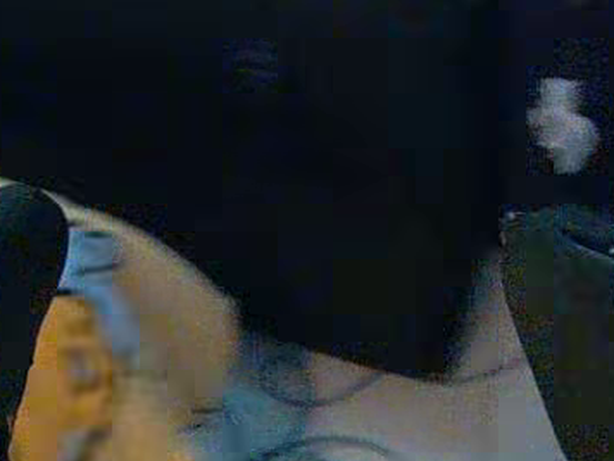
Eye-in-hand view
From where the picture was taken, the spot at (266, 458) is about 91.8 centimetres away.
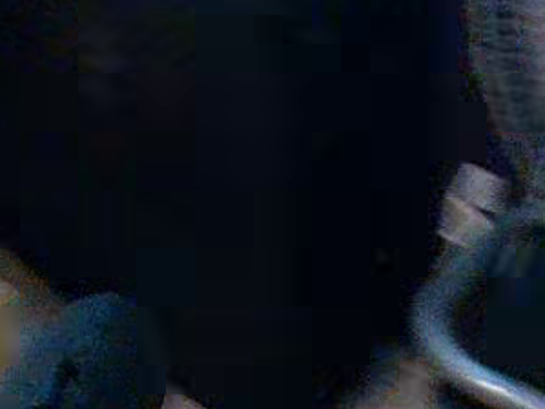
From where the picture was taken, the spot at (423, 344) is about 47.8 centimetres away.
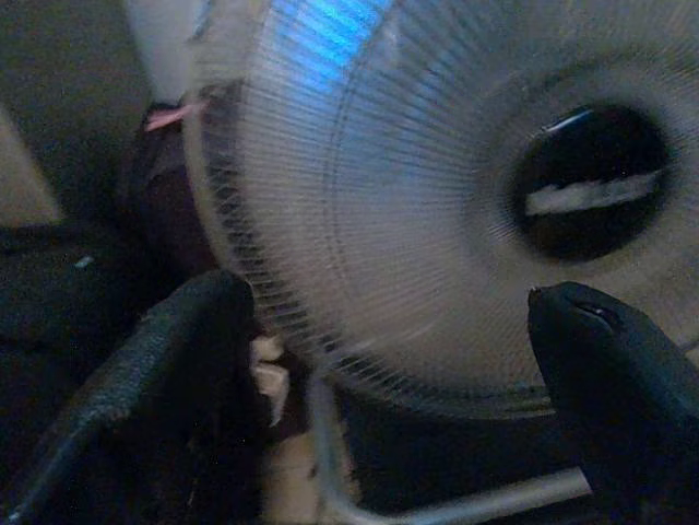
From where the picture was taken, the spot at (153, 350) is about 6.7 centimetres away.
